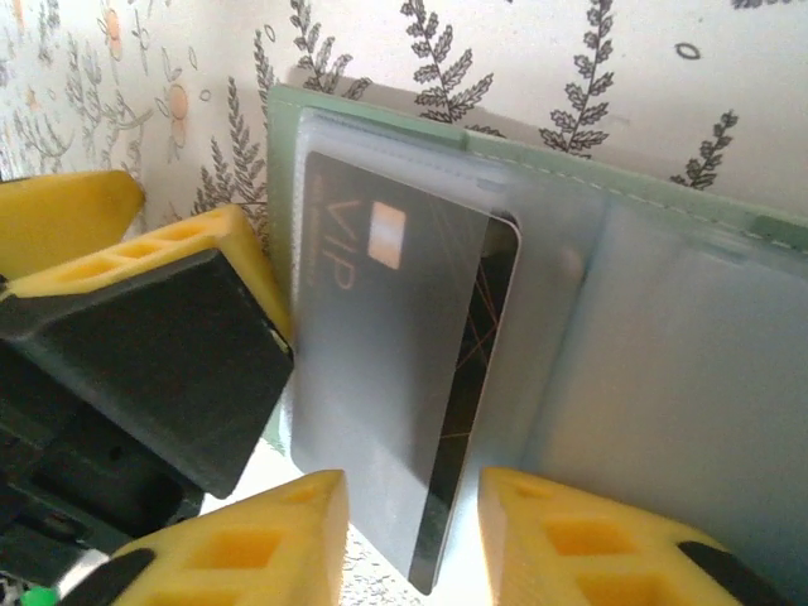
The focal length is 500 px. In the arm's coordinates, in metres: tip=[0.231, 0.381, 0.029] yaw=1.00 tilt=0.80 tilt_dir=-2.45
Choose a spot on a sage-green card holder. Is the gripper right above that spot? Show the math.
Sage-green card holder: pixel (682, 354)
Spot straight below the gripper: (445, 471)
Gap right in the image: about 0.040 m
Gap up in the image: about 0.033 m
Image right, in the arm's axes = (cos(yaw), sin(yaw)) = (cos(1.00), sin(1.00)) = (0.540, 0.841)
Image up, in the arm's axes = (-sin(yaw), cos(yaw)) = (-0.841, 0.540)
Move = gap right * image right + gap up * image up = 0.040 * (0.540, 0.841) + 0.033 * (-0.841, 0.540) = (-0.006, 0.051) m
Target = tip + move = (0.231, 0.381) + (-0.006, 0.051) = (0.225, 0.432) m
Distance to move = sqrt((-0.006)^2 + 0.051^2) = 0.051 m
Lined up (within 0.02 m)? 0.051 >= 0.02, so no
